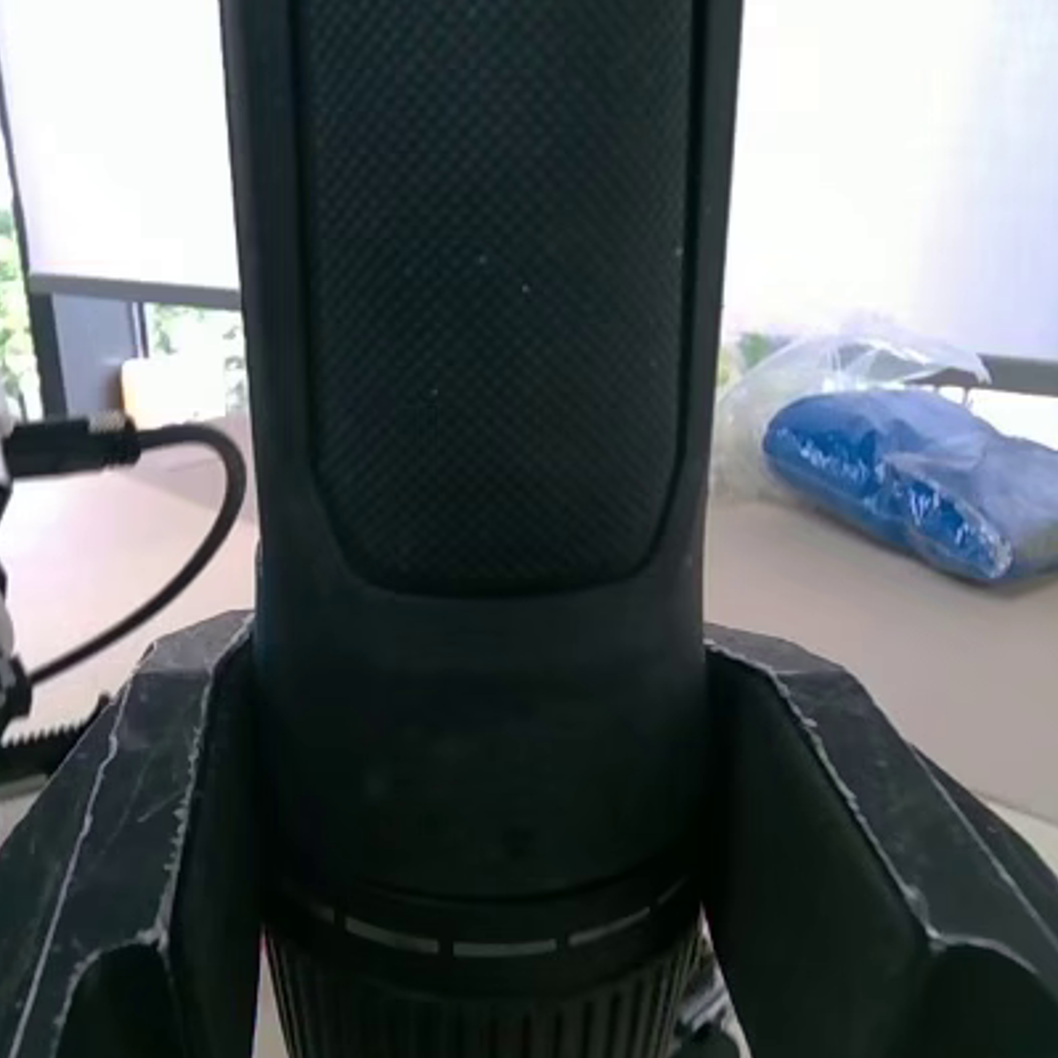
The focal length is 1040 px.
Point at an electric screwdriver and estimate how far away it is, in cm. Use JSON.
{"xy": [486, 86], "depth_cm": 5.9}
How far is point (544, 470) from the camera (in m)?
0.065
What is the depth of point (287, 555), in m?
0.070
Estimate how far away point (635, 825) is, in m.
0.075
